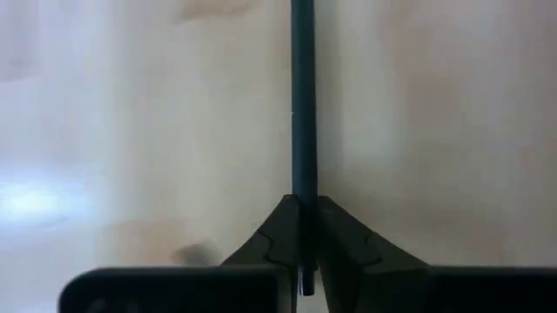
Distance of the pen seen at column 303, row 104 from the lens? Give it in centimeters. 10.0 cm
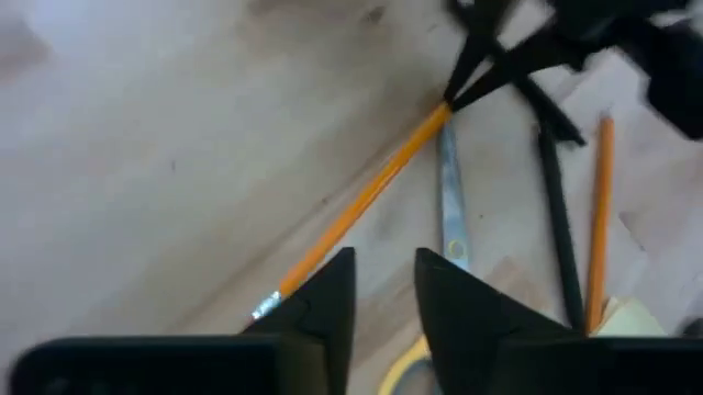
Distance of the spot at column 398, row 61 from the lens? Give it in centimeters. 22.5 cm
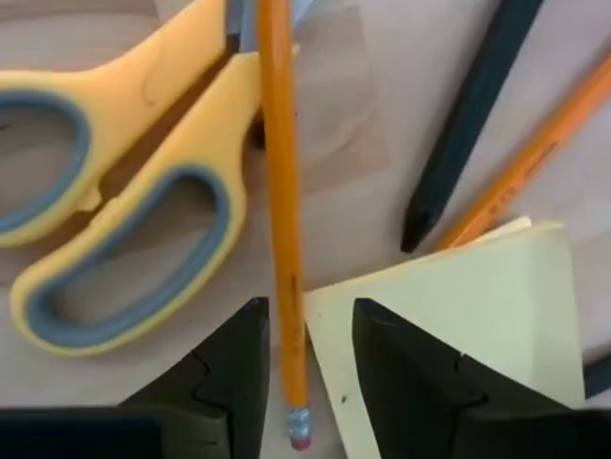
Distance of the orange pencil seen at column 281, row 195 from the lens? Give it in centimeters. 11.5 cm
